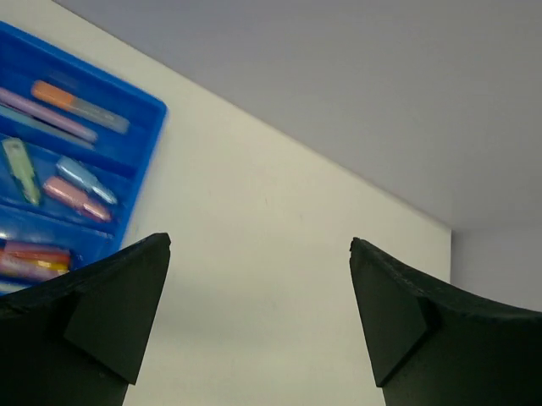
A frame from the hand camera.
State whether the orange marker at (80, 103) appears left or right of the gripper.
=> left
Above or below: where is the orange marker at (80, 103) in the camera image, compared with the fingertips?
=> above
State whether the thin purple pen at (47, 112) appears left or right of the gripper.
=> left
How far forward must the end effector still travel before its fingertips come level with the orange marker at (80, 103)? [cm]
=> 29.8 centimetres
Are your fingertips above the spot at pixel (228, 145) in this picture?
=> no
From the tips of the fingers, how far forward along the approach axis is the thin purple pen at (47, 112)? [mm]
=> 264 millimetres
